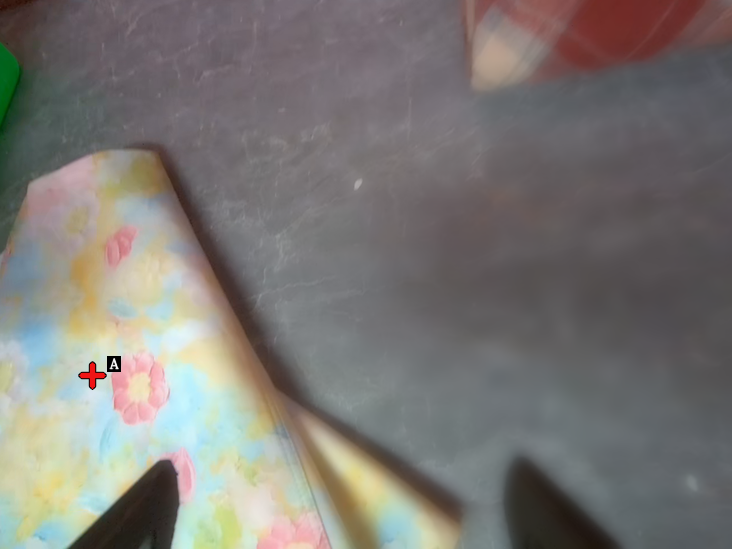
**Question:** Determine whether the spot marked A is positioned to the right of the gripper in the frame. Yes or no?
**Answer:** No.

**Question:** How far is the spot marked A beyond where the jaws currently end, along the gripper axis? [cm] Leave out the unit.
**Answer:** 15.0

